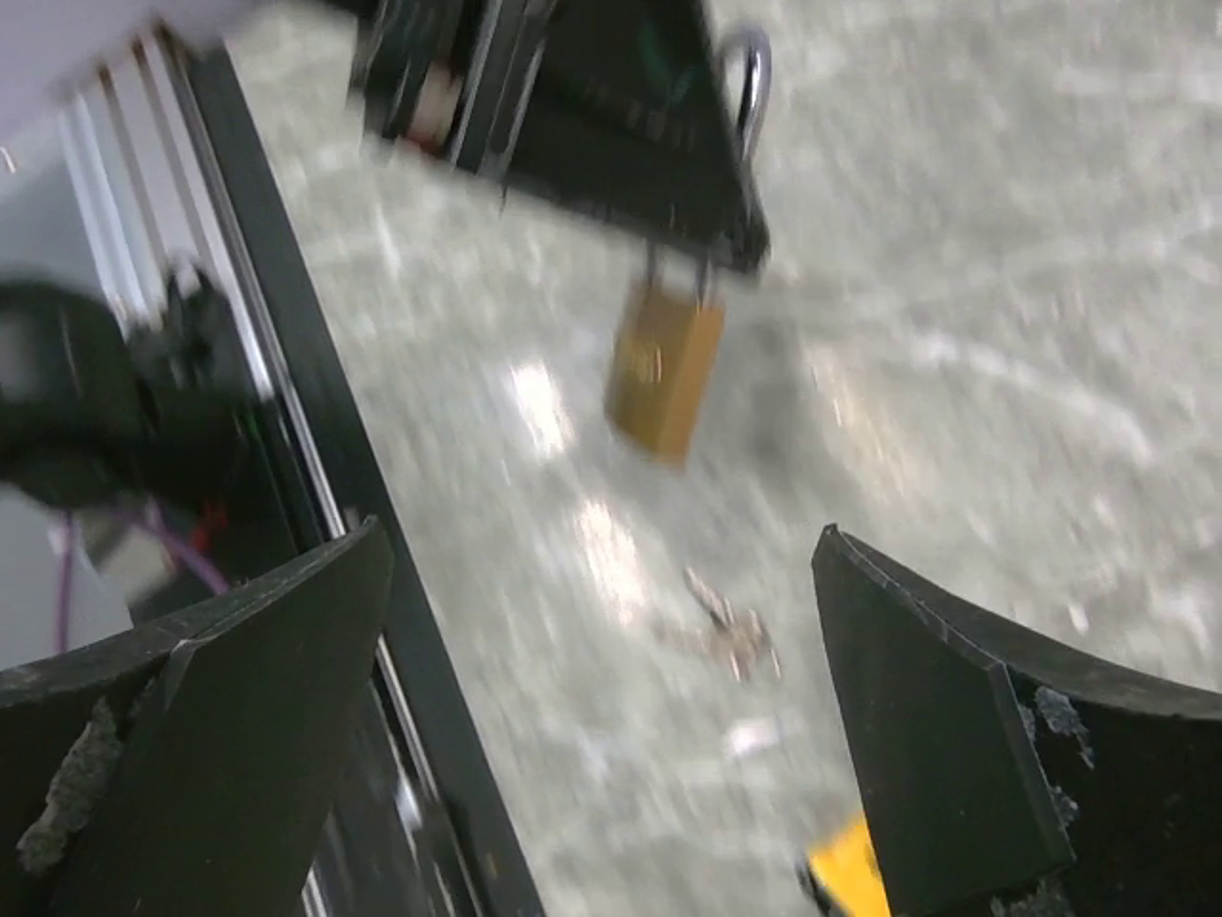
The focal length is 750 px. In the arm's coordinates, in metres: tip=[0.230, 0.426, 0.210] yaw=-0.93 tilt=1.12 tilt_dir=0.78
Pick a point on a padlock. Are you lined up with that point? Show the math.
Padlock: pixel (669, 339)
Going straight down, the gripper lands at: (742, 588)
Error right in the picture: about 0.008 m (as if seen from straight overhead; perspective puts the point's pixel left of the landing spot)
Error up in the picture: about 0.055 m
Picture right, in the arm's axes = (cos(yaw), sin(yaw)) = (cos(-0.93), sin(-0.93)) = (0.598, -0.802)
Picture up, in the arm's axes = (-sin(yaw), cos(yaw)) = (0.802, 0.598)
Move = error right * picture right + error up * picture up = 0.008 * (0.598, -0.802) + 0.055 * (0.802, 0.598) = (0.049, 0.026) m
Goal = tip + move = (0.230, 0.426) + (0.049, 0.026) = (0.279, 0.452) m
Length of the move = sqrt(0.049^2 + 0.026^2) = 0.055 m
Lined up (within 0.02 m)? 0.055 >= 0.02, so no
